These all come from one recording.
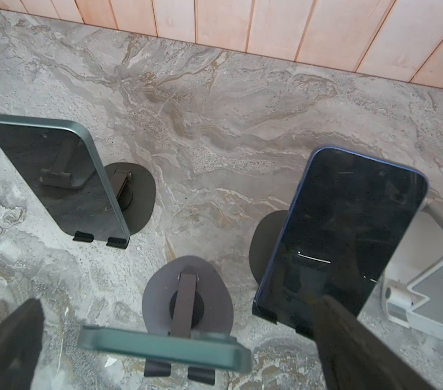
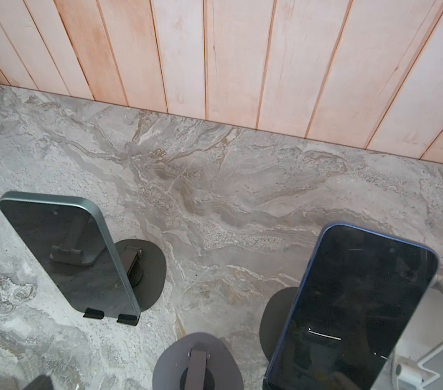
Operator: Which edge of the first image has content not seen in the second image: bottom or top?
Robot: bottom
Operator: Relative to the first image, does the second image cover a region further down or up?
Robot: up
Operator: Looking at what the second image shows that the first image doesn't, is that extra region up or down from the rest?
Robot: up
